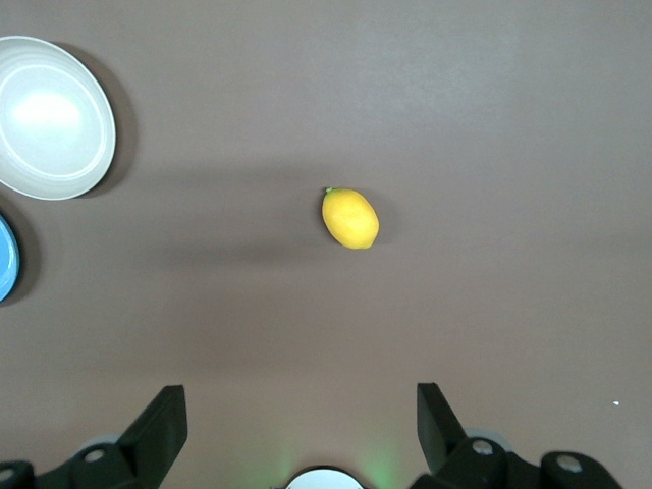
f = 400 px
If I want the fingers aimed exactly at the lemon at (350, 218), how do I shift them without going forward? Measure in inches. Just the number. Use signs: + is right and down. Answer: [1.6, -2.2]
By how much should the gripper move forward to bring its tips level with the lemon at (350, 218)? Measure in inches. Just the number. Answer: 12.9
